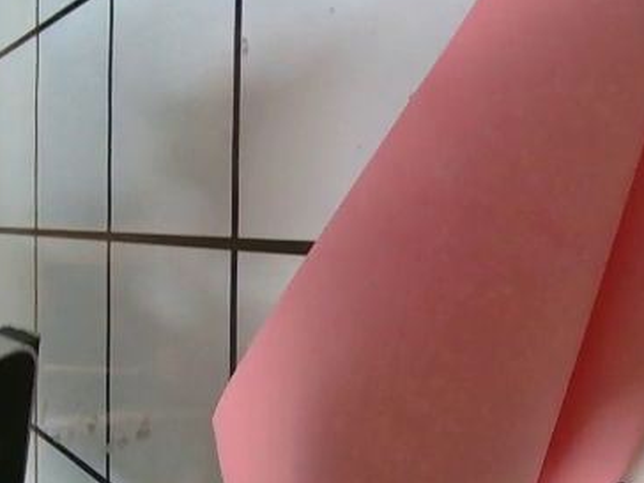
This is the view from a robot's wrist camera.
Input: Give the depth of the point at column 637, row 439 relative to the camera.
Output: 10.3 centimetres
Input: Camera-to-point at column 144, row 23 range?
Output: 26.2 centimetres
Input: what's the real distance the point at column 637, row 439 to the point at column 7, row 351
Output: 11.4 centimetres
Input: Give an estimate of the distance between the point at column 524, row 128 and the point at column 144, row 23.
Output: 20.1 centimetres
